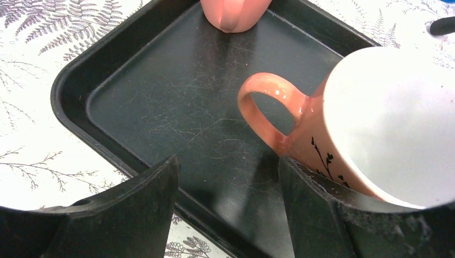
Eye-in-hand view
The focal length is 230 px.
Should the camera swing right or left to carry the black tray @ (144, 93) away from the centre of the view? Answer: Right.
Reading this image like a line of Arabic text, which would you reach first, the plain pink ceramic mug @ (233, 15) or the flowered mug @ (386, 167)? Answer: The flowered mug.
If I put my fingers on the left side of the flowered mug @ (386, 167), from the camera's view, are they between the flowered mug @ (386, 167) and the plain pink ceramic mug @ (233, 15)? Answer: Yes.
